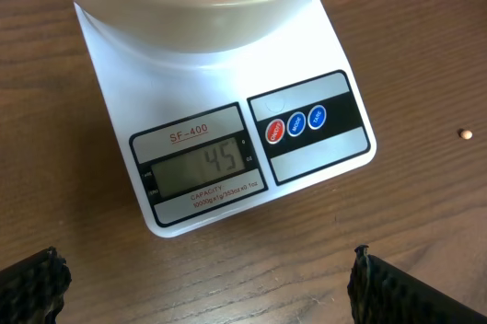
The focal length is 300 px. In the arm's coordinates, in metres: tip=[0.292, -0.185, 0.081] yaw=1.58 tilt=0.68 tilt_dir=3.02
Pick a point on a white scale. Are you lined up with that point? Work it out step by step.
White scale: pixel (240, 120)
Spot straight below the gripper: (194, 252)
Gap right in the image ~ 0.024 m
Gap up in the image ~ 0.076 m
Image right, in the arm's axes = (cos(yaw), sin(yaw)) = (cos(1.58), sin(1.58)) = (-0.009, 1.000)
Image up, in the arm's axes = (-sin(yaw), cos(yaw)) = (-1.000, -0.009)
Move = gap right * image right + gap up * image up = 0.024 * (-0.009, 1.000) + 0.076 * (-1.000, -0.009) = (-0.076, 0.023) m
New position = tip + move = (0.292, -0.185) + (-0.076, 0.023) = (0.216, -0.162) m
Length of the move = sqrt((-0.076)**2 + 0.023**2) = 0.079 m
Lined up (within 0.02 m)? 0.079 >= 0.02, so no
